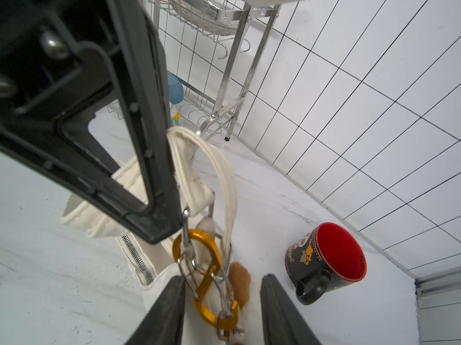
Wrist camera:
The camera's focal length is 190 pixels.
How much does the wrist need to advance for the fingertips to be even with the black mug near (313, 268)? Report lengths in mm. Around 187 mm to go.
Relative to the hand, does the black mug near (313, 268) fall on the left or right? Easy: right.
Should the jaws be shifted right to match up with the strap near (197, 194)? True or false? False
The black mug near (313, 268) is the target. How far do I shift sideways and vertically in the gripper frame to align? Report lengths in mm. Go 164 mm right and 218 mm down.
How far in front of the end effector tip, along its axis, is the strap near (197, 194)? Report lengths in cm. Roughly 1.0 cm.
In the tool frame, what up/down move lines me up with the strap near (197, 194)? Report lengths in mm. It's 42 mm up.
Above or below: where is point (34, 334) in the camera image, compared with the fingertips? In the camera image, point (34, 334) is below the fingertips.
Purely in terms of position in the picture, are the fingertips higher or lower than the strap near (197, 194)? The fingertips are lower in the picture.
